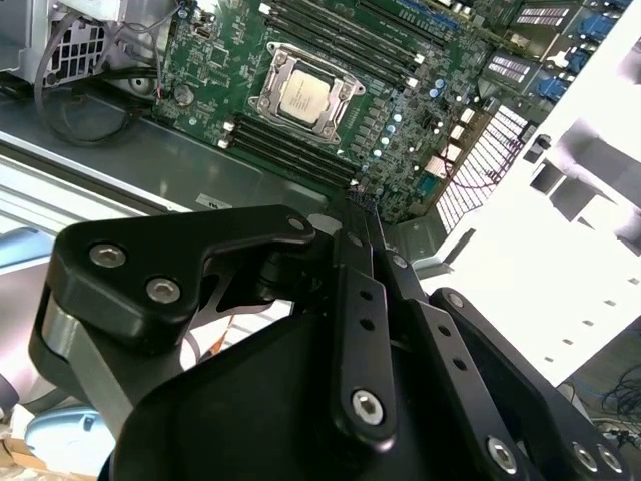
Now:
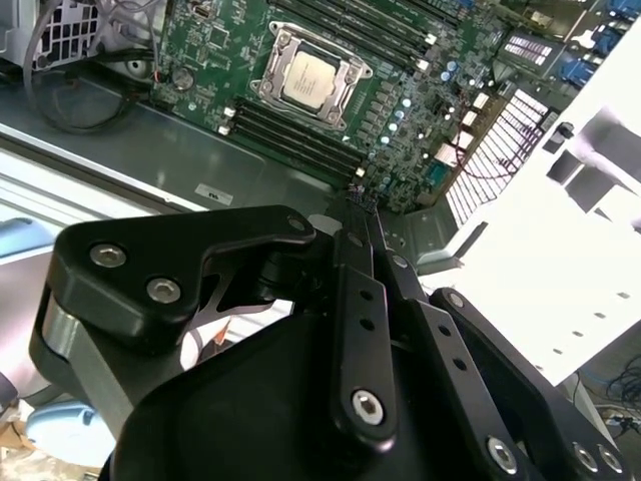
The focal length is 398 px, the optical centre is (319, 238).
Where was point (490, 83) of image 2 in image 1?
[475, 100]
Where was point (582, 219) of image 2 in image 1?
[566, 228]
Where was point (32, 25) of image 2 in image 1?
[44, 45]
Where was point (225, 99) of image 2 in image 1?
[225, 115]
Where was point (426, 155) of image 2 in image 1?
[416, 168]
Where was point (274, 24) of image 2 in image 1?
[272, 44]
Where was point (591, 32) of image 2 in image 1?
[564, 53]
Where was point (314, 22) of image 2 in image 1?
[310, 43]
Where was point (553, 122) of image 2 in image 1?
[532, 135]
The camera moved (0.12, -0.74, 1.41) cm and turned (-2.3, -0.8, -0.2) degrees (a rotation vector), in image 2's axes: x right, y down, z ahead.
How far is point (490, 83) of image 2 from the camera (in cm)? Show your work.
Match in image 1: (475, 100)
Lens distortion: small
With the camera's turn undone = (475, 100) rotated by (2.3, 0.8, 0.2) degrees = (484, 82)
Shift in x = 484 - 490 = -6 px, too small to triangulate
Depth ~ 35.1 cm
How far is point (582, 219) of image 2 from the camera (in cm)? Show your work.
Match in image 1: (566, 228)
Lens distortion: small
With the camera's turn undone = (566, 228) rotated by (2.3, 0.8, 0.2) degrees = (574, 213)
Shift in x = 574 - 582 = -8 px, too small to triangulate
Depth ~ 44.9 cm
